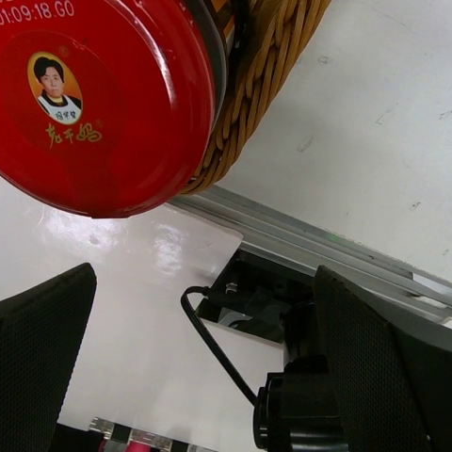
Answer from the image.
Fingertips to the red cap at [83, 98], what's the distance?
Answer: Around 8.7 centimeters, I'd say.
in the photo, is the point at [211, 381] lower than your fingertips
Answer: Yes.
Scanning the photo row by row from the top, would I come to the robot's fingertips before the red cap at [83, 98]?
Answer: No.
